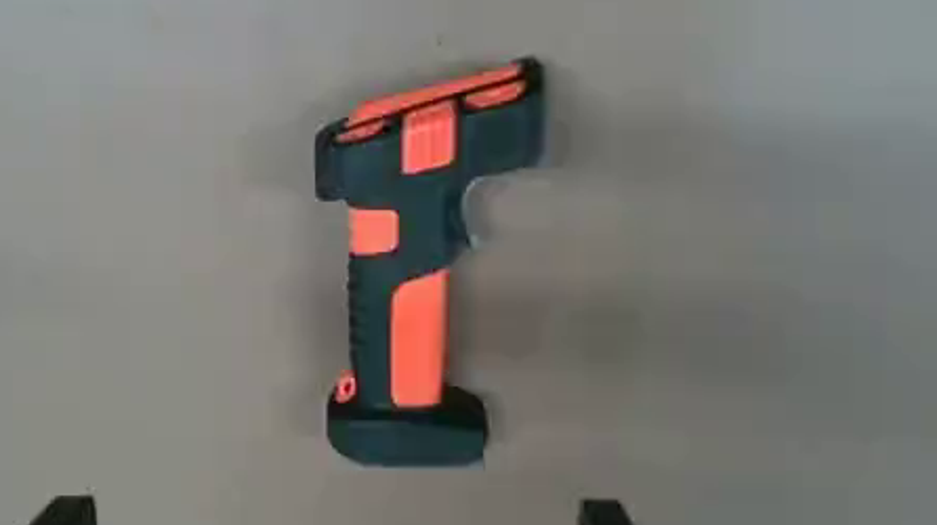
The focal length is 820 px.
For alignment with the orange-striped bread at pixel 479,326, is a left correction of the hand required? I don't see an orange-striped bread.
